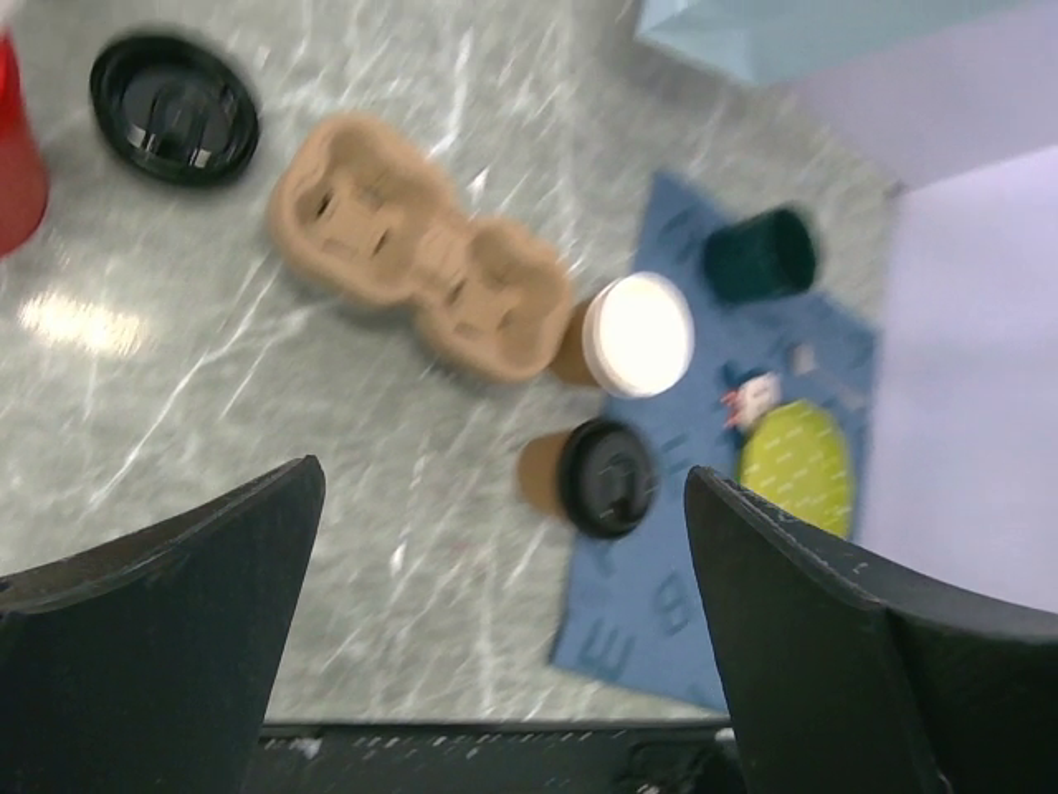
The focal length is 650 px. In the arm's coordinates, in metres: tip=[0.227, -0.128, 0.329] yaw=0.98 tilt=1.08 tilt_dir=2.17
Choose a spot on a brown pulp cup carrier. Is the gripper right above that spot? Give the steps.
Brown pulp cup carrier: pixel (369, 222)
Spot straight below the gripper: (231, 458)
Gap right in the image ~ 0.075 m
Gap up in the image ~ 0.163 m
Image right, in the arm's axes = (cos(yaw), sin(yaw)) = (cos(0.98), sin(0.98)) = (0.557, 0.830)
Image up, in the arm's axes = (-sin(yaw), cos(yaw)) = (-0.830, 0.557)
Move = gap right * image right + gap up * image up = 0.075 * (0.557, 0.830) + 0.163 * (-0.830, 0.557) = (-0.094, 0.153) m
Target = tip + move = (0.227, -0.128) + (-0.094, 0.153) = (0.133, 0.025) m
Length of the move = sqrt((-0.094)**2 + 0.153**2) = 0.180 m
Lined up (within 0.02 m)? 0.180 >= 0.02, so no
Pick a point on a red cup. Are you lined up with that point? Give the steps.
Red cup: pixel (30, 174)
Spot straight below the gripper: (231, 458)
Gap right in the image ~ -0.111 m
Gap up in the image ~ 0.140 m
Image right, in the arm's axes = (cos(yaw), sin(yaw)) = (cos(0.98), sin(0.98)) = (0.557, 0.830)
Image up, in the arm's axes = (-sin(yaw), cos(yaw)) = (-0.830, 0.557)
Move = gap right * image right + gap up * image up = -0.111 * (0.557, 0.830) + 0.140 * (-0.830, 0.557) = (-0.178, -0.014) m
Target = tip + move = (0.227, -0.128) + (-0.178, -0.014) = (0.049, -0.142) m
Length of the move = sqrt((-0.178)**2 + (-0.014)**2) = 0.179 m
Lined up (within 0.02 m)? 0.179 >= 0.02, so no
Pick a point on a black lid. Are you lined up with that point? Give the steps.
Black lid: pixel (174, 108)
Spot straight below the gripper: (231, 458)
Gap right in the image ~ -0.047 m
Gap up in the image ~ 0.213 m
Image right, in the arm's axes = (cos(yaw), sin(yaw)) = (cos(0.98), sin(0.98)) = (0.557, 0.830)
Image up, in the arm's axes = (-sin(yaw), cos(yaw)) = (-0.830, 0.557)
Move = gap right * image right + gap up * image up = -0.047 * (0.557, 0.830) + 0.213 * (-0.830, 0.557) = (-0.203, 0.080) m
Target = tip + move = (0.227, -0.128) + (-0.203, 0.080) = (0.024, -0.048) m
Length of the move = sqrt((-0.203)**2 + 0.080**2) = 0.218 m
Lined up (within 0.02 m)? 0.218 >= 0.02, so no
